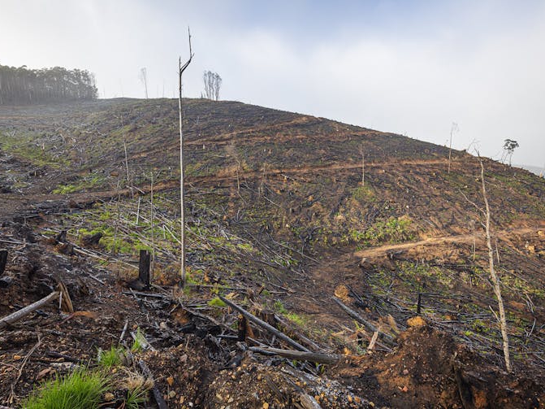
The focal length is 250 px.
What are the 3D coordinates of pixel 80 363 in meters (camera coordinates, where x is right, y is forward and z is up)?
(-2.32, 2.88, -1.91)

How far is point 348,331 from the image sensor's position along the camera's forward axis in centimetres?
699

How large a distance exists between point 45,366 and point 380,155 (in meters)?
27.1

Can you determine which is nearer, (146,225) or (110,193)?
(146,225)

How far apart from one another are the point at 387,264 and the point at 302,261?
4.41m

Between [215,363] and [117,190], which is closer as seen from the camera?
[215,363]

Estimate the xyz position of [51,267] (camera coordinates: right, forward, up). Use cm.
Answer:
(-548, 591, -155)

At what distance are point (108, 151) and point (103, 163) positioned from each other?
96.7 inches

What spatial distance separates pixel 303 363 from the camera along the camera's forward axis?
14.4 ft

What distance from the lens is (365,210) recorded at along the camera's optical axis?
1811 cm

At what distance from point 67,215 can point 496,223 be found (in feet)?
82.7

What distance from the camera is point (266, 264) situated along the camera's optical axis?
12069mm

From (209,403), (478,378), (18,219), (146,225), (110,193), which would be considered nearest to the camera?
(209,403)

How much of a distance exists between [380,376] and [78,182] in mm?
21442

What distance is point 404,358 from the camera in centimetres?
348

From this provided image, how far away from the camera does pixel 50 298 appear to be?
409 cm

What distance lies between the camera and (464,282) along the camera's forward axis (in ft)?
40.5

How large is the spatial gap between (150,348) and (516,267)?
665 inches

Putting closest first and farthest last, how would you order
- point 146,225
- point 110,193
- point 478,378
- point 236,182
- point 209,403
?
point 209,403, point 478,378, point 146,225, point 110,193, point 236,182

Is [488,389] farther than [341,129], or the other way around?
[341,129]

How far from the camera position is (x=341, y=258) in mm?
14124

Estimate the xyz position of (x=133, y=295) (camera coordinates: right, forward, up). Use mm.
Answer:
(-3583, 6240, -2336)

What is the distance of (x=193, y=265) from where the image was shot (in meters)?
9.98
